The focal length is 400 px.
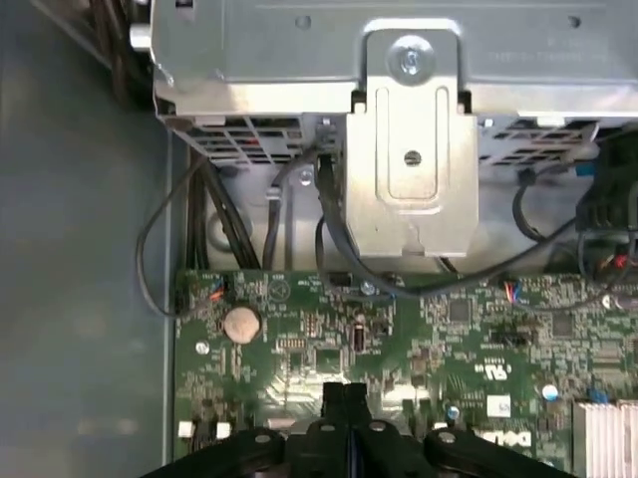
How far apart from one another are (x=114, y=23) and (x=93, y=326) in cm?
10.8

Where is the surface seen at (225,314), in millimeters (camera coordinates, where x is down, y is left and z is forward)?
(39, 51, 220)

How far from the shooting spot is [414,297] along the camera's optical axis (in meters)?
0.207

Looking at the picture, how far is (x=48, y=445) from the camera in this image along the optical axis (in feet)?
0.396

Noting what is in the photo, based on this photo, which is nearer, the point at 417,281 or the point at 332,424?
the point at 332,424

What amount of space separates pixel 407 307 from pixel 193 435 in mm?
137

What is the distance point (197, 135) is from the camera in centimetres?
17.8

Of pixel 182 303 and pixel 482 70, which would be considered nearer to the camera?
pixel 482 70

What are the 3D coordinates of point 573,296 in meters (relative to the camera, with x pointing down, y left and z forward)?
(0.030, -0.145, 0.221)

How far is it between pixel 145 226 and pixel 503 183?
20.6 centimetres

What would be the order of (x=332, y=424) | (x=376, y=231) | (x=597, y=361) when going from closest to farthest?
(x=332, y=424)
(x=376, y=231)
(x=597, y=361)

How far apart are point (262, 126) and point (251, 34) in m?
0.035

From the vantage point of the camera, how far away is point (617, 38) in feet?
0.472

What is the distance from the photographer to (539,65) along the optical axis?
0.145 meters

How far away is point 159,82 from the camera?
149mm

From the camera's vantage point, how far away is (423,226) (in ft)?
0.471

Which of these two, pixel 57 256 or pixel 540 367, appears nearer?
pixel 57 256

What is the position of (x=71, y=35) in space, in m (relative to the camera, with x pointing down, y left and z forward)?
(-0.071, 0.083, 0.133)

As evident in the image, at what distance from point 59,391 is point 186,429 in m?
0.097

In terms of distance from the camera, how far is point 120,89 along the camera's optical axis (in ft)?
0.514

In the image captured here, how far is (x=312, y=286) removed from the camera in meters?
0.226

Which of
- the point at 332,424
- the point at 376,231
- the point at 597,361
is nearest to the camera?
the point at 332,424

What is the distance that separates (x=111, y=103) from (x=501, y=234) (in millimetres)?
216
